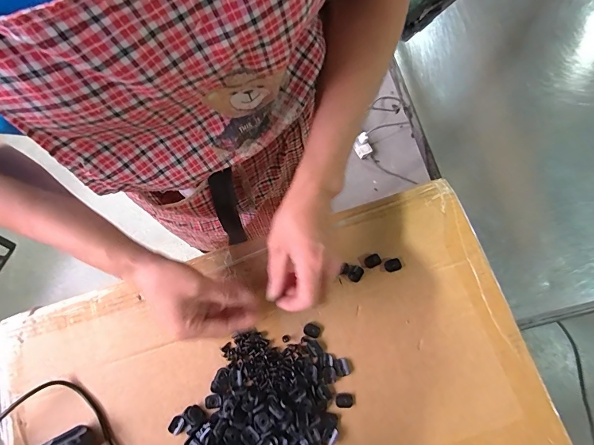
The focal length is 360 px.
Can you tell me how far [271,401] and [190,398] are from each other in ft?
0.317

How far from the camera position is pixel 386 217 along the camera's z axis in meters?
0.456

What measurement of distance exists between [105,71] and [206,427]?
14.51 inches

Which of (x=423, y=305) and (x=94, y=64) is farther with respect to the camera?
(x=423, y=305)

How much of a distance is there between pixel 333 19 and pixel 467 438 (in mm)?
461

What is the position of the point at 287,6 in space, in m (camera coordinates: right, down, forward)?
(-0.006, -0.127, 0.209)

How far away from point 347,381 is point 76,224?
337 mm

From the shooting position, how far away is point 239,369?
41.1 cm

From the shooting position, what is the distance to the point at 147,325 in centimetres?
42.1

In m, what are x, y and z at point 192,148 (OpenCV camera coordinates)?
(-0.095, -0.066, 0.316)

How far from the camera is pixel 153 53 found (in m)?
0.199

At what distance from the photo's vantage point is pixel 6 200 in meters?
0.320

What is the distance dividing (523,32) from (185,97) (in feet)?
2.407

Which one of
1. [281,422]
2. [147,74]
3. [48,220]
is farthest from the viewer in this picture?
[281,422]

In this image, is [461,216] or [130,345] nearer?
[130,345]

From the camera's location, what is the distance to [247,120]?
1.014ft

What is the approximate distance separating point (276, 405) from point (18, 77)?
1.204 ft

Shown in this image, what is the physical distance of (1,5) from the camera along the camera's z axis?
0.154 metres

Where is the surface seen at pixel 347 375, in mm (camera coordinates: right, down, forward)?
(58, 179, 417)

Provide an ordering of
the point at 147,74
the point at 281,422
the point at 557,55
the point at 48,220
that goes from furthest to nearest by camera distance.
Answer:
the point at 557,55, the point at 281,422, the point at 48,220, the point at 147,74

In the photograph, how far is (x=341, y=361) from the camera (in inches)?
16.46

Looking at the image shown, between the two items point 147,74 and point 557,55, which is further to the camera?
point 557,55

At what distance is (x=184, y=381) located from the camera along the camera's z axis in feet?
1.349
